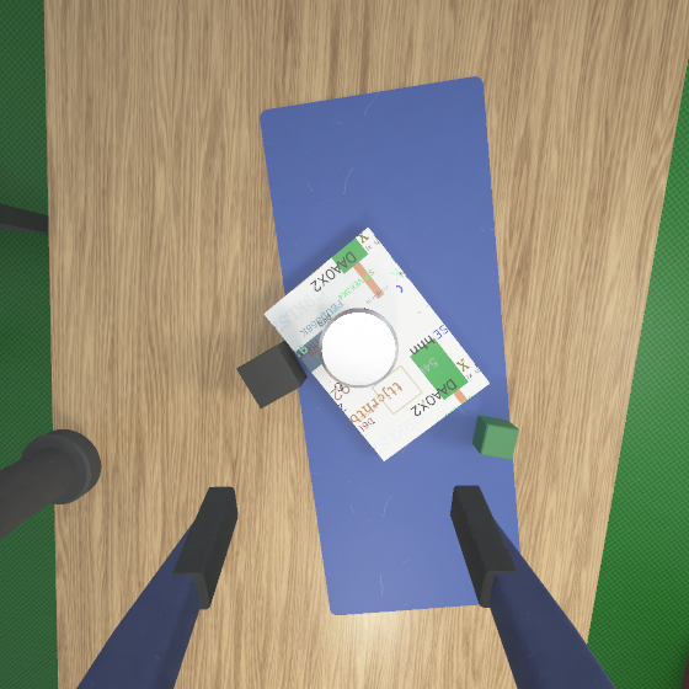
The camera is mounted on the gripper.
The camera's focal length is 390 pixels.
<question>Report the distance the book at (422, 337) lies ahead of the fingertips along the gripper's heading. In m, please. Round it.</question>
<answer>about 0.31 meters</answer>
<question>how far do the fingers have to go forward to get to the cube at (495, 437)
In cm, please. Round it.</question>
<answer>about 26 centimeters</answer>
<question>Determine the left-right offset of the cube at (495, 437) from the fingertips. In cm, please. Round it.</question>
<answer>right: 17 centimeters</answer>
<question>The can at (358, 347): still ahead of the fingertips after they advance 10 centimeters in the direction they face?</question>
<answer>yep</answer>
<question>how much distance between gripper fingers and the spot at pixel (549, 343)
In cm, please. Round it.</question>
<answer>about 40 centimeters</answer>
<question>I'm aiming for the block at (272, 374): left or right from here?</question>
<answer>left</answer>
